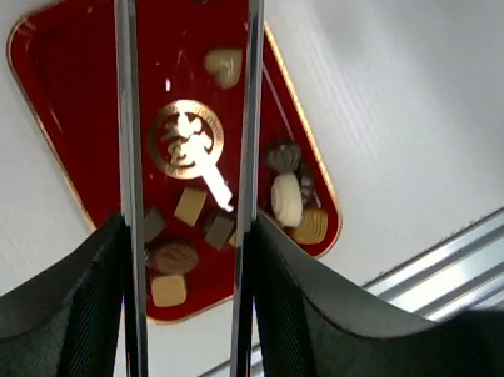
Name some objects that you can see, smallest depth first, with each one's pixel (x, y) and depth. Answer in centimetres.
chocolate candy: [224, 65], 33.7 cm
white oval candy: [287, 199], 34.3 cm
chocolate candy: [220, 226], 34.8 cm
chocolate candy: [285, 157], 34.8 cm
chocolate candy: [153, 224], 34.9 cm
chocolate candy: [175, 257], 34.9 cm
chocolate candy: [191, 201], 34.9 cm
chocolate candy: [307, 182], 35.2 cm
chocolate candy: [313, 227], 35.7 cm
beige square candy: [166, 291], 36.1 cm

